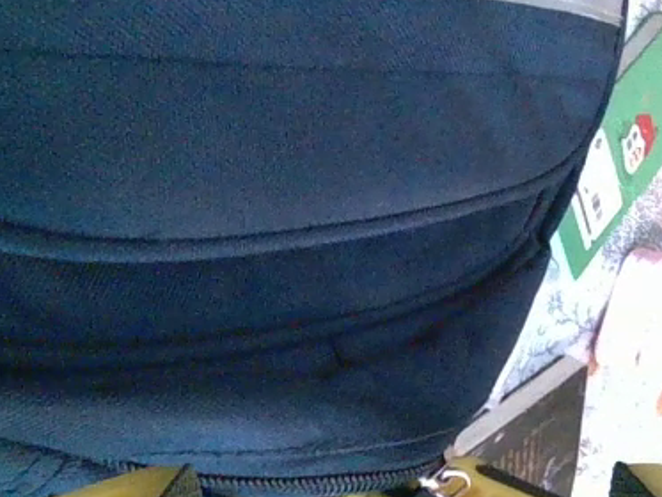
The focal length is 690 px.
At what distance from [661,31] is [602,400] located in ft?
0.918

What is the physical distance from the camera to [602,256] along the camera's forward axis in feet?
1.484

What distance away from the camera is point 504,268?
0.174 m

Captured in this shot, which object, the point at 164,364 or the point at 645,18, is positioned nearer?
the point at 164,364

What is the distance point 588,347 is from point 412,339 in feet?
1.187

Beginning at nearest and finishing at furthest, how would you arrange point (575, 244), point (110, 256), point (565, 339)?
point (110, 256) → point (575, 244) → point (565, 339)

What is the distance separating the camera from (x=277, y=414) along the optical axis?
0.140 metres

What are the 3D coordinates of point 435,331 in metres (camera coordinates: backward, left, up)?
(-0.162, -0.025, -0.019)

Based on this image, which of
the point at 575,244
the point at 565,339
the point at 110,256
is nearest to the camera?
the point at 110,256

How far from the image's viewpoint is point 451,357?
163 millimetres

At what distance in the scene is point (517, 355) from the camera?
417 mm

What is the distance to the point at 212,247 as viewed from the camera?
0.125 m

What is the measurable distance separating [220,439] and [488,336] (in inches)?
2.78

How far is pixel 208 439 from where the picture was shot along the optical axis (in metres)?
0.137

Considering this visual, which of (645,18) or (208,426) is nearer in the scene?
(208,426)

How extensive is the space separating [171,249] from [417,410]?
69mm

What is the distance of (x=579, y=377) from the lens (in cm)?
44.7

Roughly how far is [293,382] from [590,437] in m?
0.452

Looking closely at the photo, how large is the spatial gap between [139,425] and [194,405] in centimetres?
1.0

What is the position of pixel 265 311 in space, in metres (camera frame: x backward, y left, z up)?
(-0.142, 0.013, -0.013)

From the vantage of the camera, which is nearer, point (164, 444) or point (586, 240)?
point (164, 444)

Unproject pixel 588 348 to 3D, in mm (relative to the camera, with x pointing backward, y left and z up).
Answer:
(-479, -183, -72)

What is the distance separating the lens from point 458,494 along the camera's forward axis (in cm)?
17.8
